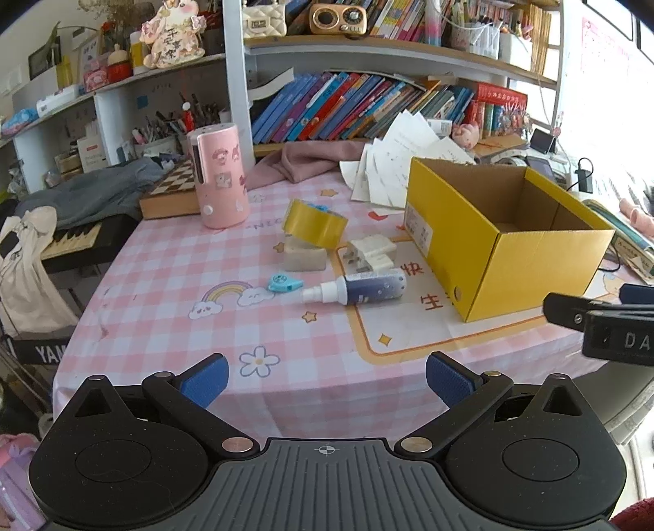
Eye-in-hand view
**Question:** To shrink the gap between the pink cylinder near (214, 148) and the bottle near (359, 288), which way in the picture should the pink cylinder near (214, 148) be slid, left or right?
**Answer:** right

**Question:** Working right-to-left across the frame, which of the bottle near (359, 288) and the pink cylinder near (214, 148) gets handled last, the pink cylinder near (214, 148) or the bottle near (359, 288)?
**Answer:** the pink cylinder

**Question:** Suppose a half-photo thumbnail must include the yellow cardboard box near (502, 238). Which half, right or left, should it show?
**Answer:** right

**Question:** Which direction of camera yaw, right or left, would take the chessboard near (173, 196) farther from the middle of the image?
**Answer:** right

